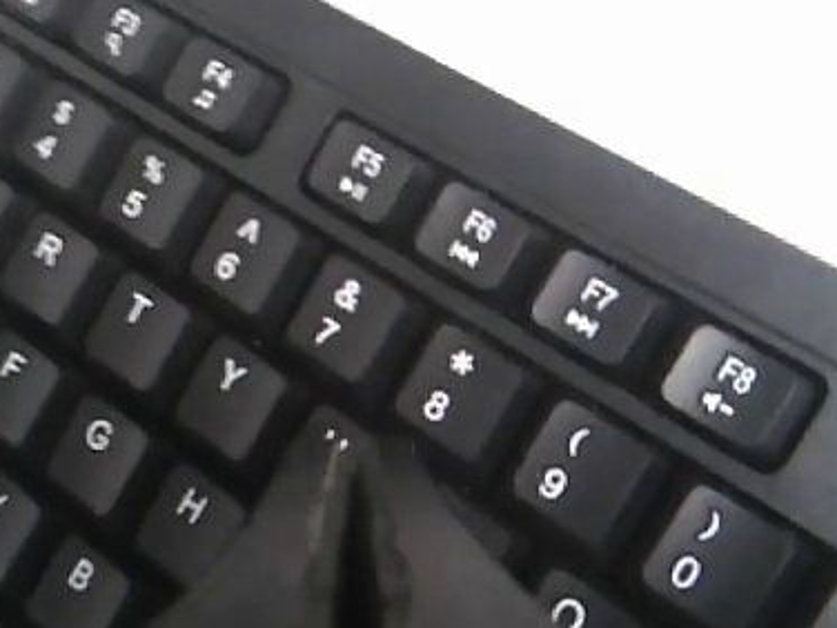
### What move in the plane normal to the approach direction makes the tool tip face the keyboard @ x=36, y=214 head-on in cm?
Left 5.0cm, then up 1.9cm

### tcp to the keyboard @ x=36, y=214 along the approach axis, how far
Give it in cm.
7.1cm

